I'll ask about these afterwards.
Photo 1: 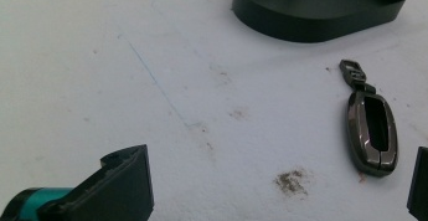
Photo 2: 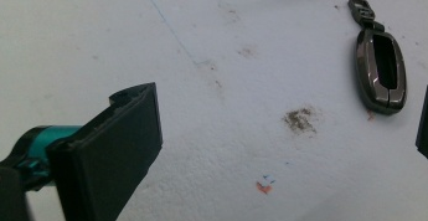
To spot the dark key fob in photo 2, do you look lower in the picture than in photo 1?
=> No.
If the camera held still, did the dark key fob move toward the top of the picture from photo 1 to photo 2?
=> Yes.
